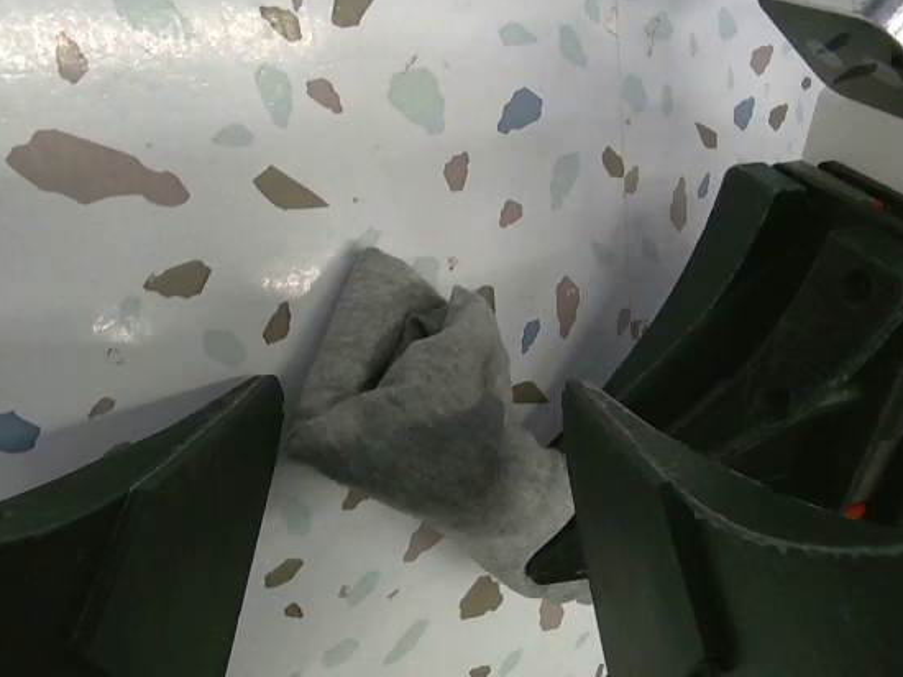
- The underwear at x=421, y=398 is how far from the camera?
Options: 8 cm | 15 cm
- 15 cm
